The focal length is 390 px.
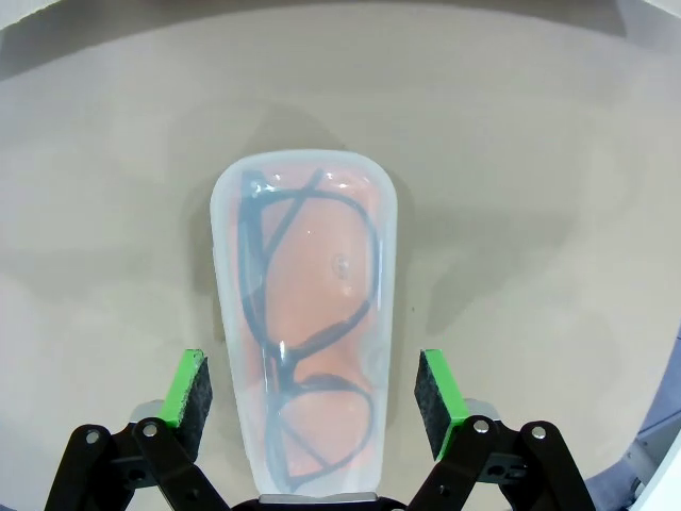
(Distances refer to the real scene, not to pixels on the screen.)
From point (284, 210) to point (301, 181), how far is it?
1.2 cm

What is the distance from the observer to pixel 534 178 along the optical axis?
150mm

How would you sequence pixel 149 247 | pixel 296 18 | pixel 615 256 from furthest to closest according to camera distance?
1. pixel 615 256
2. pixel 149 247
3. pixel 296 18

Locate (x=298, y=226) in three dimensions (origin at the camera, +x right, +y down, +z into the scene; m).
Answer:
(-0.016, -0.013, 0.138)

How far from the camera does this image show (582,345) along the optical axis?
184 millimetres

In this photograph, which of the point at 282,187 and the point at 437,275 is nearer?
the point at 282,187

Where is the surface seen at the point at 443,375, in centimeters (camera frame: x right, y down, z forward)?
(3.5, 3.9, 12.6)

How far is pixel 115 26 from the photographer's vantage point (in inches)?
4.40

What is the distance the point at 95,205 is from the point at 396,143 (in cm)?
12.4

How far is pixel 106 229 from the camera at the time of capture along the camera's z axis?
5.43 inches

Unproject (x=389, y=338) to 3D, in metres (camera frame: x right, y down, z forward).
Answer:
(0.021, 0.032, 0.161)

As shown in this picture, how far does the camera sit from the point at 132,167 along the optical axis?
13.2cm

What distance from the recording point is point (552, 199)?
15.4 centimetres

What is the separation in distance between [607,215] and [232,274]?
178 millimetres

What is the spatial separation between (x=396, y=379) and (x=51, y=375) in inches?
7.17

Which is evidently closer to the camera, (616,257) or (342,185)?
(342,185)

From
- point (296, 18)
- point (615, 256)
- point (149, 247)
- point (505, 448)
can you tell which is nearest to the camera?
point (505, 448)

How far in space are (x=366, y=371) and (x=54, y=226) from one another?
0.497 feet

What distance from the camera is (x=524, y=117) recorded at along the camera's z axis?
5.54 inches

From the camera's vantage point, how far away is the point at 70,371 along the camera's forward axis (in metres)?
0.158

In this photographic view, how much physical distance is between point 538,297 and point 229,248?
0.143 metres

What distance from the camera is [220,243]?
0.138 metres
